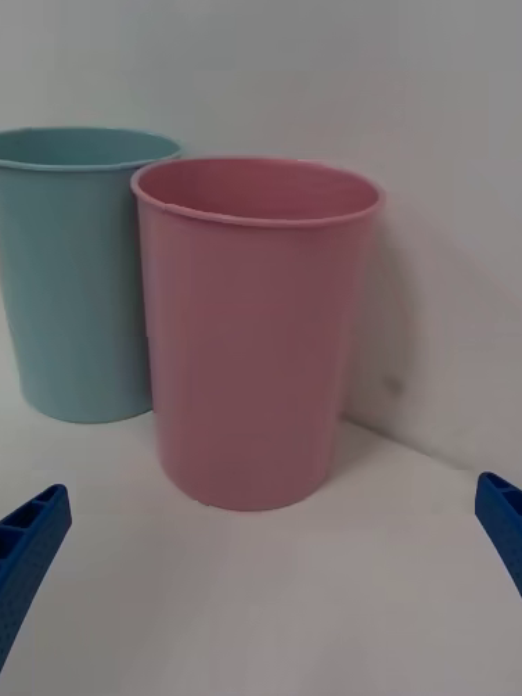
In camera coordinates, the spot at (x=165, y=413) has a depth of thirty-nine centimetres.
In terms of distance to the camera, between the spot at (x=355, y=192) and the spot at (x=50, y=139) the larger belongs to the spot at (x=50, y=139).
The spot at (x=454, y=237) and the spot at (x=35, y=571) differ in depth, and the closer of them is the spot at (x=35, y=571).
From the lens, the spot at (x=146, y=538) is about thirty-seven centimetres away.
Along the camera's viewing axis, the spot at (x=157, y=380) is thirty-nine centimetres out.
